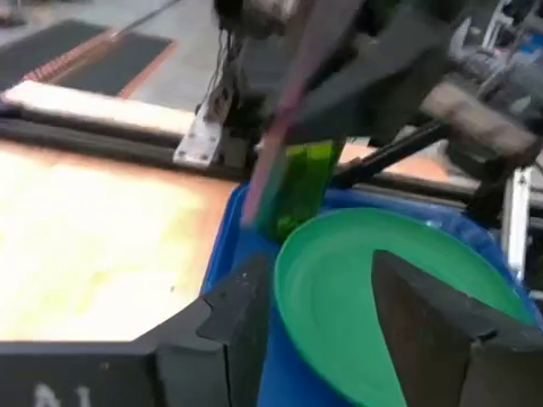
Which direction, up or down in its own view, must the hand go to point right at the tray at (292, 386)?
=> down
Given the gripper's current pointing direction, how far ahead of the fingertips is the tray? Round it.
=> 13 centimetres
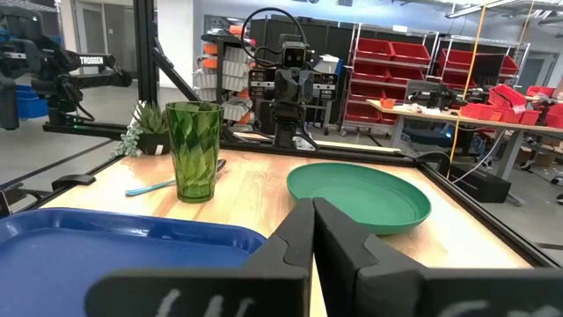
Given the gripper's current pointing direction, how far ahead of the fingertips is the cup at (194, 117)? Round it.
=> 32 centimetres
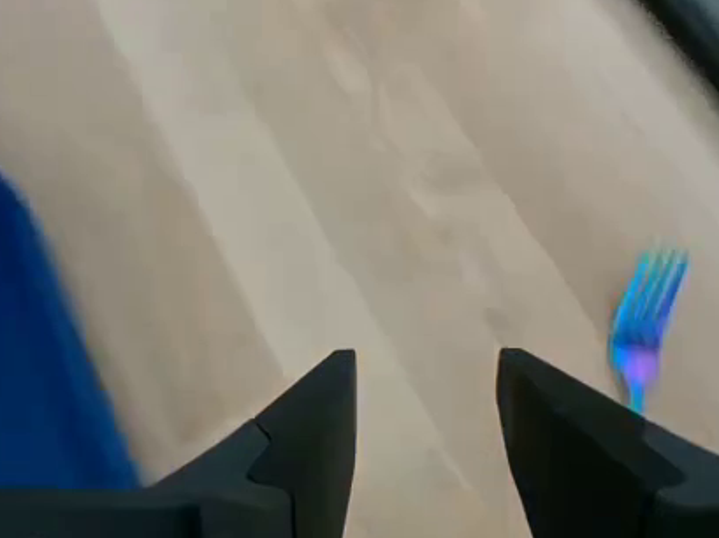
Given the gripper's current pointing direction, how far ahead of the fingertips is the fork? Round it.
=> 15 centimetres
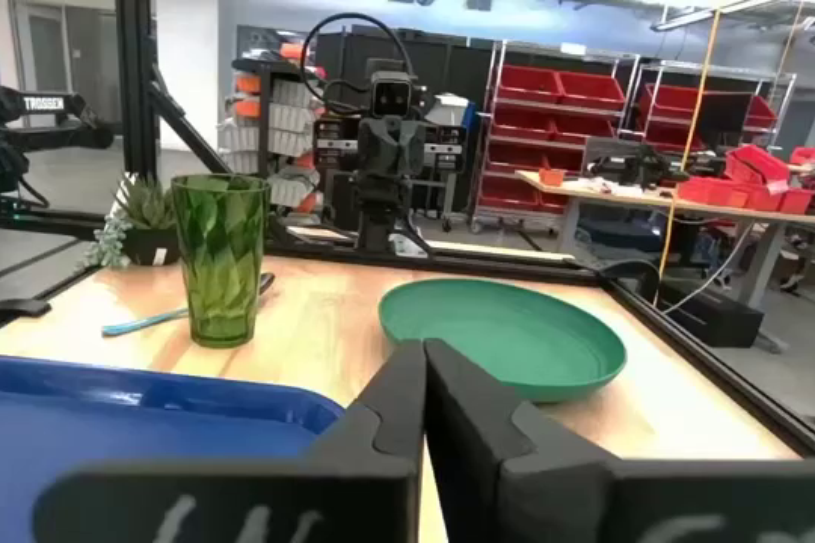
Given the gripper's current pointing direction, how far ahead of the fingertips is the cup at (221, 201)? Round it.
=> 32 centimetres
